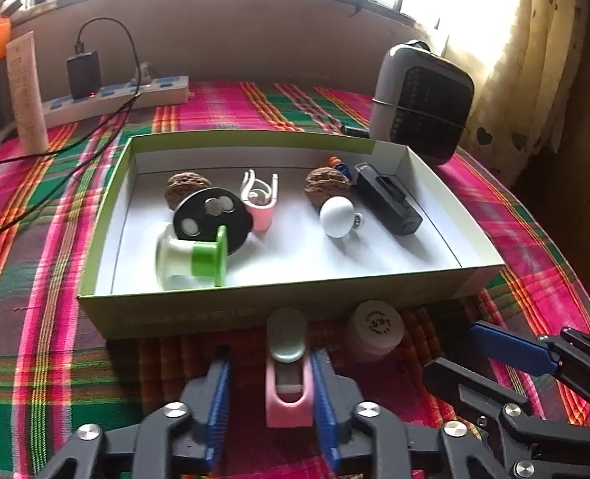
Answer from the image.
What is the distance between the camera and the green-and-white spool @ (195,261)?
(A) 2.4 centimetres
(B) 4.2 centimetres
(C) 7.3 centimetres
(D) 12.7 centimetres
(D) 12.7 centimetres
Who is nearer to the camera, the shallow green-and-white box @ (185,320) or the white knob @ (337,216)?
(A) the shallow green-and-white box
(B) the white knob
(A) the shallow green-and-white box
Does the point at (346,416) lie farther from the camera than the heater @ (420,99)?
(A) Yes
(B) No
(B) No
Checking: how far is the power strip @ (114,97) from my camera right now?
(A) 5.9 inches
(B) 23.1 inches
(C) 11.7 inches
(C) 11.7 inches
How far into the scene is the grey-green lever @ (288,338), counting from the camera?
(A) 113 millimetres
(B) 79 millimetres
(A) 113 millimetres
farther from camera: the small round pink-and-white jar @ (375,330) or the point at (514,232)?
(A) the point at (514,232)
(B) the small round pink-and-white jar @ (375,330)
(A) the point at (514,232)
